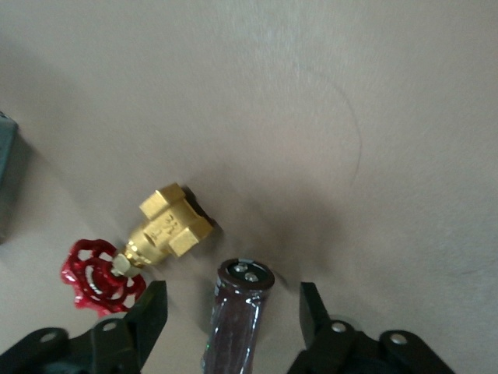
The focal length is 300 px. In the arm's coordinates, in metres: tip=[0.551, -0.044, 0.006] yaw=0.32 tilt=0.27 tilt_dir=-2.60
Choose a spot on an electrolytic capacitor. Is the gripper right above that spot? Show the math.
Electrolytic capacitor: at (237, 308)
Going straight down, the gripper lands at: (232, 304)
Offset right in the image: about 0.009 m
Offset up in the image: about 0.010 m
Image right, in the arm's axes = (cos(yaw), sin(yaw)) = (cos(0.32), sin(0.32)) = (0.949, 0.315)
Image up, in the arm's axes = (-sin(yaw), cos(yaw)) = (-0.315, 0.949)
Move = offset right * image right + offset up * image up = 0.009 * (0.949, 0.315) + 0.010 * (-0.315, 0.949) = (0.005, 0.012) m
Target = tip + move = (0.551, -0.044) + (0.005, 0.012) = (0.556, -0.032) m
Length of the move = sqrt(0.005^2 + 0.012^2) = 0.013 m
Lined up (within 0.02 m)? 0.013 < 0.02, so yes
